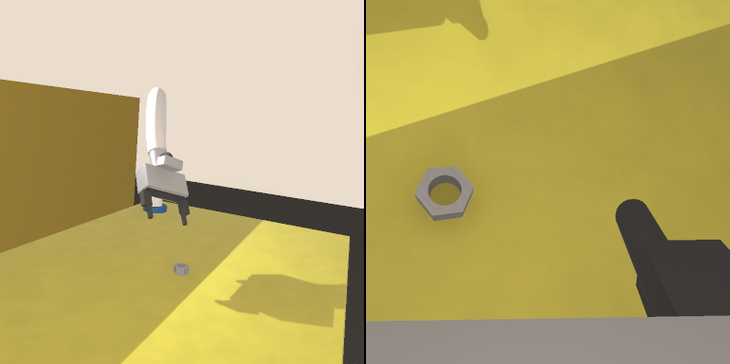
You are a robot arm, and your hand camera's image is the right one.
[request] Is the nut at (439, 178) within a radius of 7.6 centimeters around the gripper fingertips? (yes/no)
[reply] no
